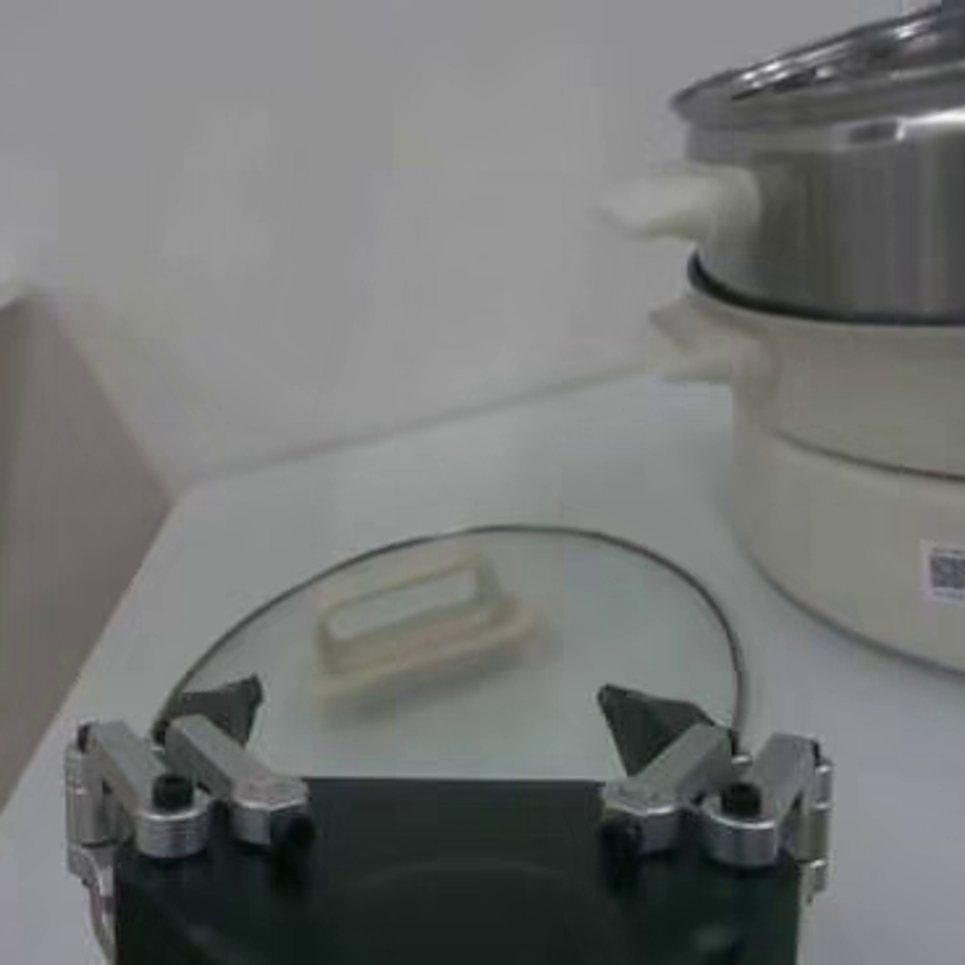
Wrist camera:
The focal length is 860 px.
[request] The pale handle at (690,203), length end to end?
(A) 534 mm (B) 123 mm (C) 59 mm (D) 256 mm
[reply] (C)
